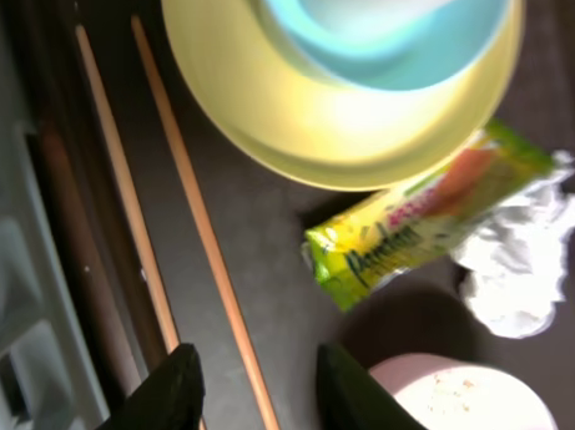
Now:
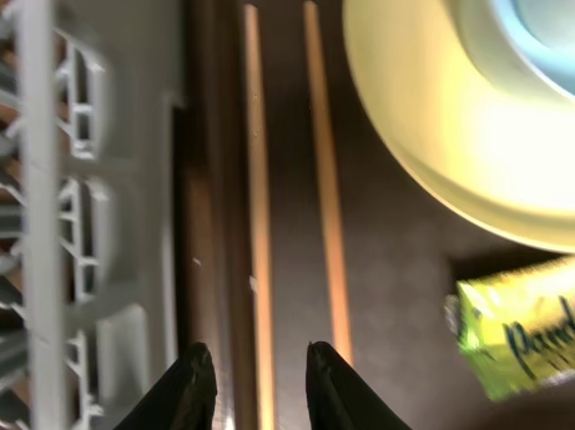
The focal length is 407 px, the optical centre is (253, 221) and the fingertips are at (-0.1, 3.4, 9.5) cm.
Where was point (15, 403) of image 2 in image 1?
out of view
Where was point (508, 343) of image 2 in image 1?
[348, 266]
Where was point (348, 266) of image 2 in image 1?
[219, 240]
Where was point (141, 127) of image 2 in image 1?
[0, 164]
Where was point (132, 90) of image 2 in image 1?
out of view
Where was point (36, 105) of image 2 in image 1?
out of view
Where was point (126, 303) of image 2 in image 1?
[31, 322]
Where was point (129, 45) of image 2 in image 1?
out of view
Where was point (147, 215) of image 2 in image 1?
[27, 240]
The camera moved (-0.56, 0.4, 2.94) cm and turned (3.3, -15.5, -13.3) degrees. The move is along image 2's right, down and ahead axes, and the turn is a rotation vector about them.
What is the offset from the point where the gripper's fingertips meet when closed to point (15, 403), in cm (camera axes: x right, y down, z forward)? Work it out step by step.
Same point in image 1: out of view, so can't triangulate
Depth by eye: about 18.2 cm
Right of the camera: about -10.8 cm
Down from the camera: about 8.3 cm
Offset = (right, down, depth) - fingertips = (-10.8, 8.3, 18.2) - (-0.1, 3.4, 9.5) = (-10.7, 4.9, 8.7) cm
If I closed now, would that point be between the fingertips? no
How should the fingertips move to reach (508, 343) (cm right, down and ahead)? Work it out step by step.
Same point in image 1: (348, 266)
Lens distortion: small
Corrected for the turn = (348, 266) rotated by (-3.3, 15.5, 13.3) degrees = (458, 333)
Disparity in x = 458 - 508 = -50 px
Pixels from centre = 458 - 253 = 205 px
Depth = (focal length * move right - pixels from centre * move ahead) / disparity = (407 * (-0.56) - 205 * 2.94) / (-50) = (-227.92 - 602.7) / (-50) = -830.62 / (-50) = 16.6 cm
Right of the camera: about 10.5 cm
Down from the camera: about 5.1 cm
Offset = (right, down, depth) - fingertips = (10.5, 5.1, 16.6) - (-0.1, 3.4, 9.5) = (10.6, 1.7, 7.1) cm
If I closed now, would that point be between the fingertips? no
